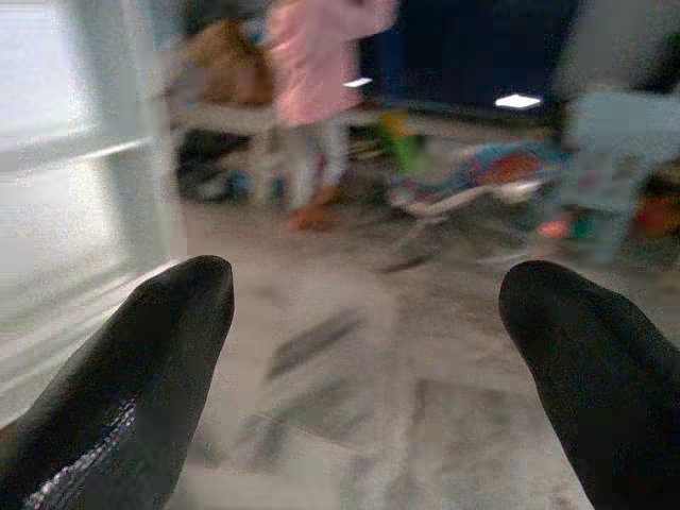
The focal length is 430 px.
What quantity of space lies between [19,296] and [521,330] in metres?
0.770

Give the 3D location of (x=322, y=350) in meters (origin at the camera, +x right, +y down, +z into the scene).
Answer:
(-0.057, 0.252, 1.131)

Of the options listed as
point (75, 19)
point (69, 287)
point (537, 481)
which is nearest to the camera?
point (75, 19)

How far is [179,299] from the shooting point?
74mm

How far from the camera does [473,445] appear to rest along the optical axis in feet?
3.082

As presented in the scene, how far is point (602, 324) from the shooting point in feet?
0.234

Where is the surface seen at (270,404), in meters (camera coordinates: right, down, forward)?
(-0.168, 0.344, 0.985)

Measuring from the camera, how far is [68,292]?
0.701 m

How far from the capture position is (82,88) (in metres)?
0.621

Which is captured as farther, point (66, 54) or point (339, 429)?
point (339, 429)

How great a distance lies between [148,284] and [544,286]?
0.255 feet

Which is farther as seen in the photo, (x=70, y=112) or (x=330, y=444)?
(x=330, y=444)

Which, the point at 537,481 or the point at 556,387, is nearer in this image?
the point at 556,387

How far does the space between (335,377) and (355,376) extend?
0.165ft

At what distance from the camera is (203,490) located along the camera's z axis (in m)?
0.830

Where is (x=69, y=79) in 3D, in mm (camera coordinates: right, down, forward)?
(-388, -246, 607)

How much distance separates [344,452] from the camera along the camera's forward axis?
2.987ft

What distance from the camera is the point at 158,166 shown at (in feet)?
2.223

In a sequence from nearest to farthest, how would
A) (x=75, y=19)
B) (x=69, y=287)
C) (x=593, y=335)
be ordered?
(x=593, y=335) → (x=75, y=19) → (x=69, y=287)

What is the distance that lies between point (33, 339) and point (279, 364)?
56.1cm

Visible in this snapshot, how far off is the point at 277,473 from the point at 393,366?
1.262ft

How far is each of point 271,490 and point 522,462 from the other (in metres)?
0.527

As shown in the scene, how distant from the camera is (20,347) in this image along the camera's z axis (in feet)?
2.007
